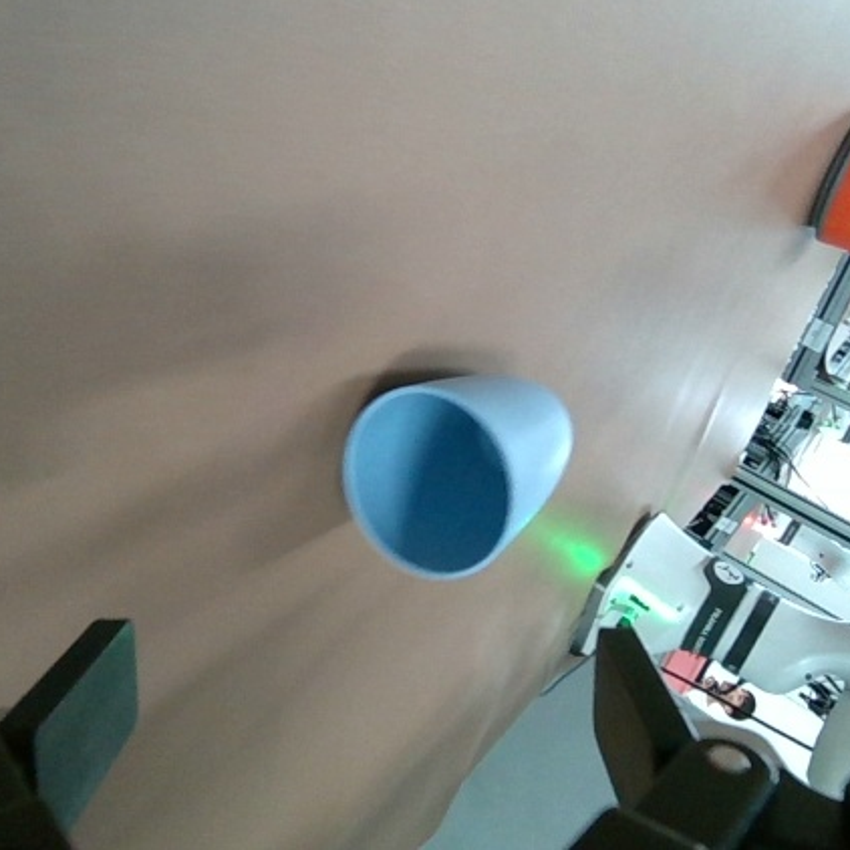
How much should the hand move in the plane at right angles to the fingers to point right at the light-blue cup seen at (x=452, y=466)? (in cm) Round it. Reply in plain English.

Shift it 3 centimetres right and 0 centimetres up.

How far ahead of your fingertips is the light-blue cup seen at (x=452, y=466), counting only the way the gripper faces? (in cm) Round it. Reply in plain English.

Around 21 centimetres forward.

